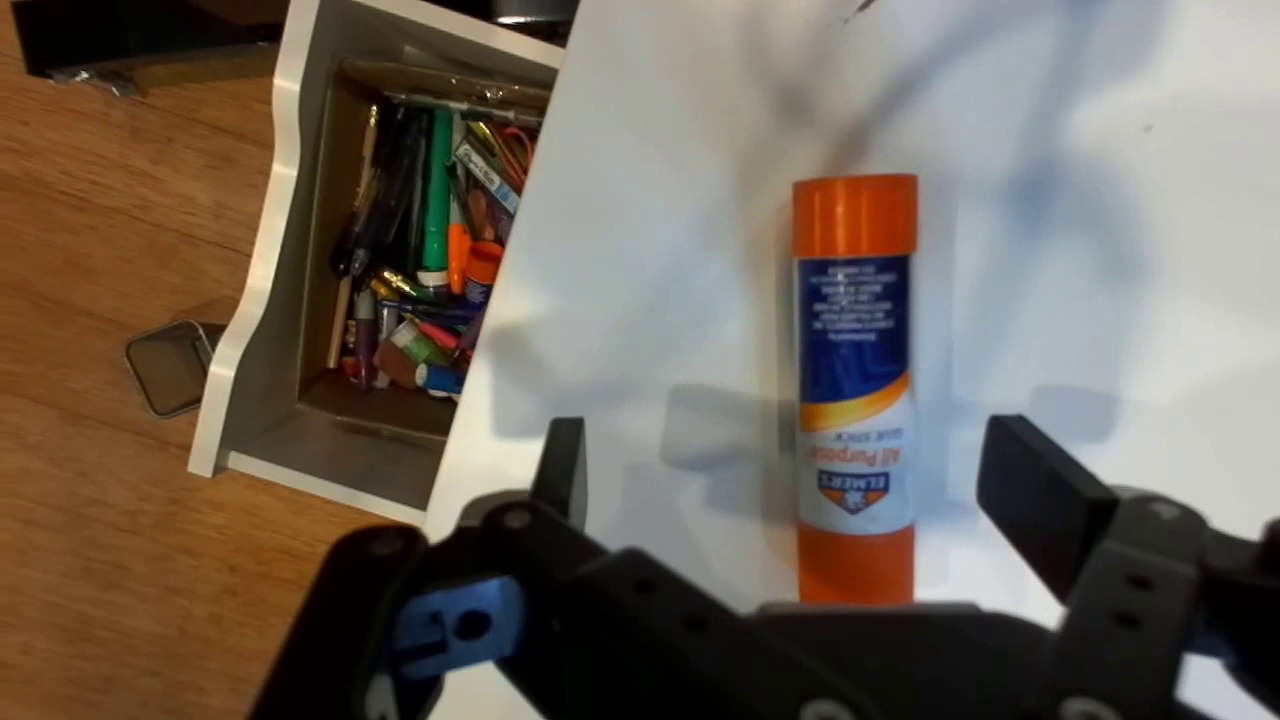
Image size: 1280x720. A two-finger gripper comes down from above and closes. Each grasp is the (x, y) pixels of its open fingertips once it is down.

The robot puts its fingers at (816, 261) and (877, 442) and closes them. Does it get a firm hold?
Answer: No

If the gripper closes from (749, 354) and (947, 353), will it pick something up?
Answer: Yes

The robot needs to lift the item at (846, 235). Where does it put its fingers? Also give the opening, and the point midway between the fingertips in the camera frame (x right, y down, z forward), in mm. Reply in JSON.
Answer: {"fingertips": [[744, 392], [948, 385]], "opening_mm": 50, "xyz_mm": [49, 6, 180]}

